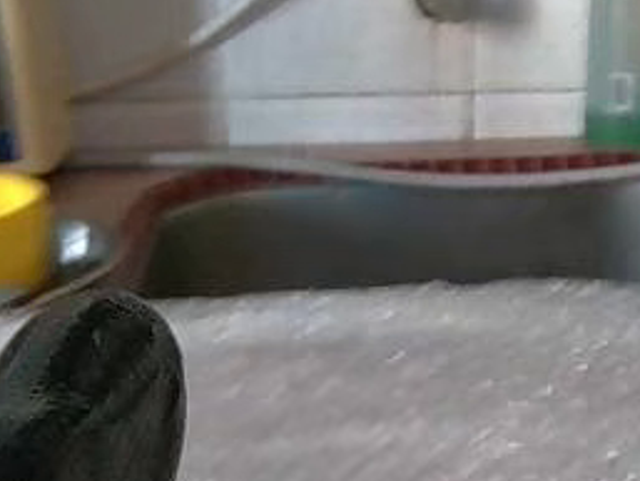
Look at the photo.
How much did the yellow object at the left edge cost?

The photo can't show what the yellow object cost.

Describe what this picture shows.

A blurry close view of a metal sink basin with a pale, glistening surface in front of it, a dark rounded gripper tip at the lower left, a yellow object at the left edge, and white wall tiles behind.

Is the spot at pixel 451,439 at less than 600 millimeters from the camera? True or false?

true

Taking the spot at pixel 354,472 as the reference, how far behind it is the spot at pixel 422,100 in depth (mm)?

495 millimeters

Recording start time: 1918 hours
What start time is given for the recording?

1918 hours

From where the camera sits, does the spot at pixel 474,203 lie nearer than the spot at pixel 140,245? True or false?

false

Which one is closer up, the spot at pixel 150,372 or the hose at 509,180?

the spot at pixel 150,372

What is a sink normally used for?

Washing things with water

